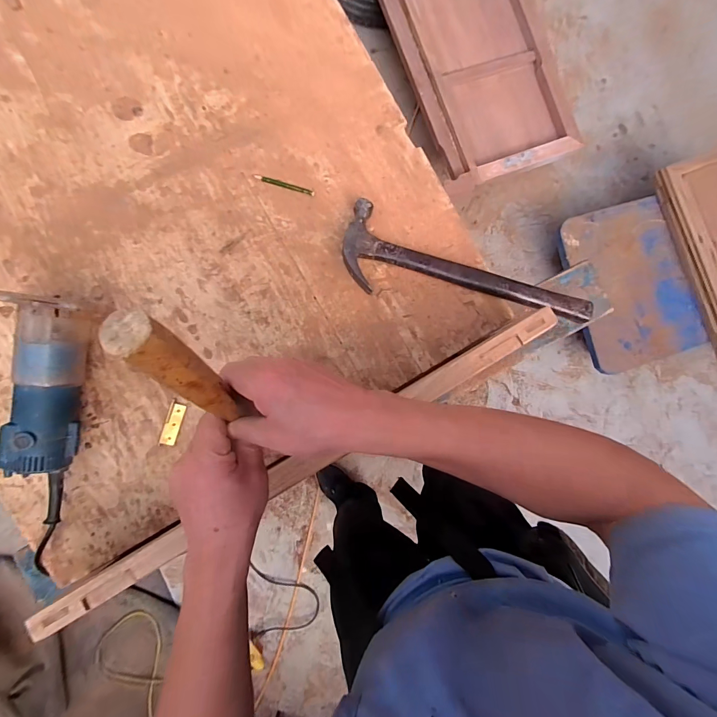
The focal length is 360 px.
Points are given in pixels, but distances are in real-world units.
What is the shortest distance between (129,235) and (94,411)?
25.8 cm

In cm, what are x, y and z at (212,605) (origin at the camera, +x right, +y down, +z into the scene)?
(-11.3, 19.1, 27.7)

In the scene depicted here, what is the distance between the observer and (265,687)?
115.2 centimetres

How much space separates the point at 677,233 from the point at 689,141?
483mm

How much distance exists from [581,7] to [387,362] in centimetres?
180.7

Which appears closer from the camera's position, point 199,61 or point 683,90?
point 199,61

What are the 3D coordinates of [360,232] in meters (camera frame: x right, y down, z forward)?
(0.004, -0.190, 0.535)

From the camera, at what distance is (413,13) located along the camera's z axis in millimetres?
1088

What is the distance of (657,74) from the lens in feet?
4.41

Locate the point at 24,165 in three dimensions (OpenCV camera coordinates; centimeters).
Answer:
(-47.6, -27.5, 52.6)

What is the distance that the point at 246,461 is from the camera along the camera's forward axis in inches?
11.99

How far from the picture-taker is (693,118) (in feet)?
4.47

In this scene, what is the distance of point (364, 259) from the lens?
1.832ft

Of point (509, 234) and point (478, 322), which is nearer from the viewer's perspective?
point (478, 322)

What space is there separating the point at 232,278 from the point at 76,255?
214 mm

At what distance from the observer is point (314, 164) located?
55.9 cm

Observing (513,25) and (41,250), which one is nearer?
(41,250)

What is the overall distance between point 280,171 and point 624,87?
169.8 centimetres

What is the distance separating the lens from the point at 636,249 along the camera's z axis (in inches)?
48.11

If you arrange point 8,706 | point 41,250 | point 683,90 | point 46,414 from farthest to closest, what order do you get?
point 683,90, point 8,706, point 41,250, point 46,414

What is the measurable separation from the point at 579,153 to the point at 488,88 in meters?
0.51

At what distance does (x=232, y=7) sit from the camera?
1.834 ft

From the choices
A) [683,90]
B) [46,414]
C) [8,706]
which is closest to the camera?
[46,414]
